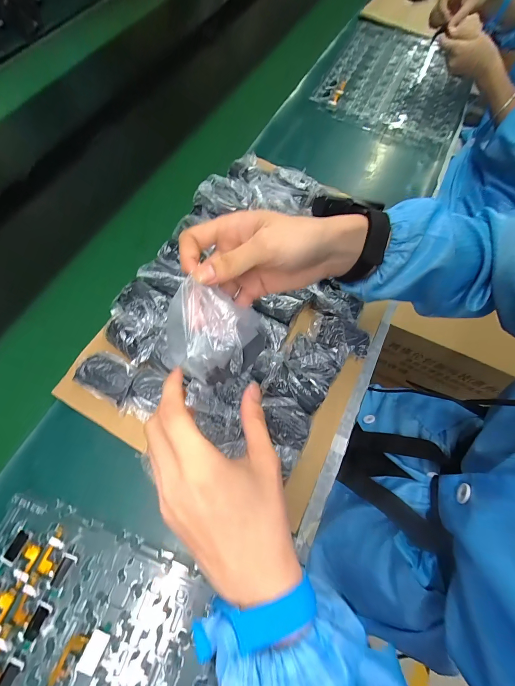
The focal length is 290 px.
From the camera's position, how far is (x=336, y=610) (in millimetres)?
181

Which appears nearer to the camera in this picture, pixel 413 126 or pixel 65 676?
pixel 65 676

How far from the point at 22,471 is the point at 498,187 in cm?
110.0

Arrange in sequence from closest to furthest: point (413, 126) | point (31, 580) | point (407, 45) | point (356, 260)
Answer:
point (356, 260) → point (31, 580) → point (413, 126) → point (407, 45)

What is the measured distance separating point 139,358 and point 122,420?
0.08 metres

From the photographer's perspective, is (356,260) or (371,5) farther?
(371,5)

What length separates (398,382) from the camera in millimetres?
821

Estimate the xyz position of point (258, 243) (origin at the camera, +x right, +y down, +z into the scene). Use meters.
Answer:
(0.001, -0.076, 0.222)

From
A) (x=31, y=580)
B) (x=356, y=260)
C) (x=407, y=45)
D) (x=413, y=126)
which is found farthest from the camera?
(x=407, y=45)

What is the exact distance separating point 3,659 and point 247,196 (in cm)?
62.0

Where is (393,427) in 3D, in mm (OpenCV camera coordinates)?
(224, 139, 481)

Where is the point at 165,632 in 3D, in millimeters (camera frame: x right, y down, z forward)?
(-92, 290, 293)

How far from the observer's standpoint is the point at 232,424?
35.0 centimetres

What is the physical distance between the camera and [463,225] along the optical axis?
29.8 centimetres

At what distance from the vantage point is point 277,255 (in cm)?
22.6

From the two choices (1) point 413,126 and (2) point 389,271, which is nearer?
(2) point 389,271

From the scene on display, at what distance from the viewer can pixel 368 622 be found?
0.41 meters

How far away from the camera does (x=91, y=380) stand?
36.0 centimetres

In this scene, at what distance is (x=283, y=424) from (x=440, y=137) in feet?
2.20

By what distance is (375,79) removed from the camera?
0.67 metres

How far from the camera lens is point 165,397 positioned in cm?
20.5

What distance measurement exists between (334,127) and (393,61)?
11.15 inches

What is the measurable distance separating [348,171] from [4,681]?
99.2 cm
